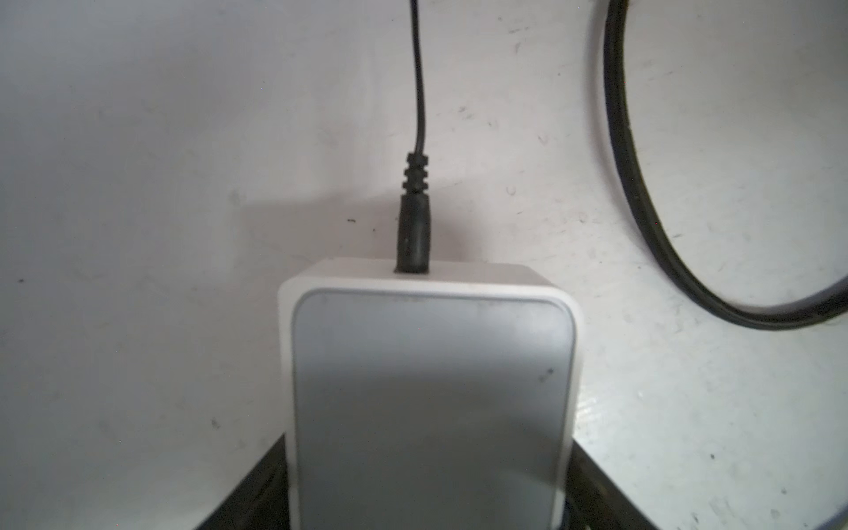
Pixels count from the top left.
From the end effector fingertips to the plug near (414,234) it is six centimetres.
